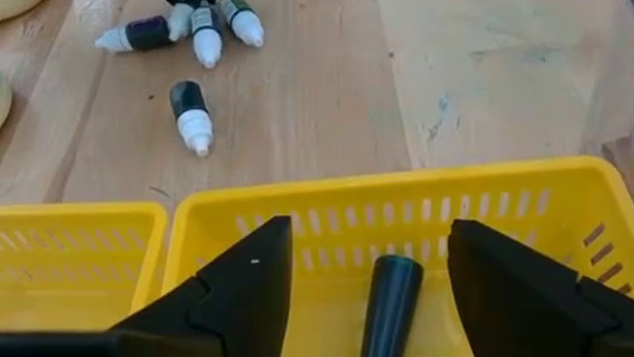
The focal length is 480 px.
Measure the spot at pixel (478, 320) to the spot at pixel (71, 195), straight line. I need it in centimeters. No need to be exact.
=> 23
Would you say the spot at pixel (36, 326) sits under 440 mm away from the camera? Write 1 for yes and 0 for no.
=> 1
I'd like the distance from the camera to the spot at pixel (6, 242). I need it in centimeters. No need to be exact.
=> 20
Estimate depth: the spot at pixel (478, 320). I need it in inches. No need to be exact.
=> 4
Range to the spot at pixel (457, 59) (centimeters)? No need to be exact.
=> 27
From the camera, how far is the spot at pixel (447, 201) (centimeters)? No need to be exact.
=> 17
